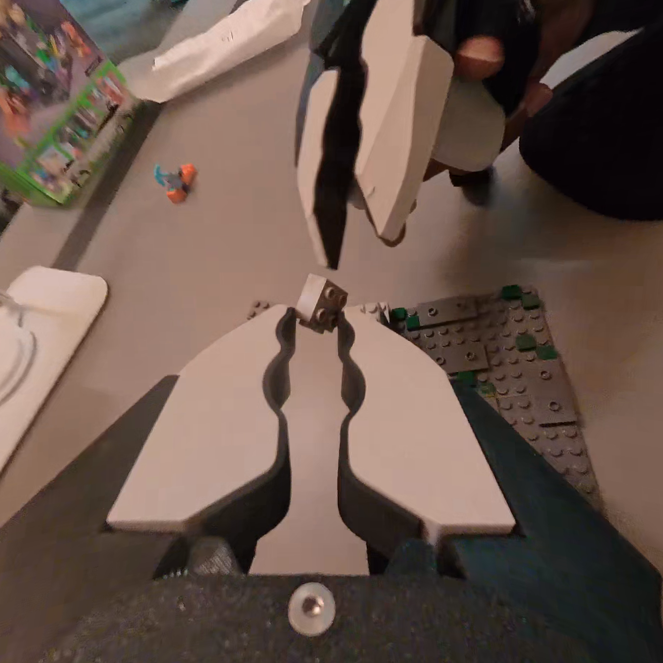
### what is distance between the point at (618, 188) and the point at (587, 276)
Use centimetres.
5.2 centimetres

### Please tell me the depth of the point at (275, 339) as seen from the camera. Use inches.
4.2 inches

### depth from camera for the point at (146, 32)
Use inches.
111.0 inches

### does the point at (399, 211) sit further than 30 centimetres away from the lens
nope

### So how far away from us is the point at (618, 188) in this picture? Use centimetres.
22.6 centimetres

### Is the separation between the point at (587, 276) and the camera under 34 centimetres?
yep

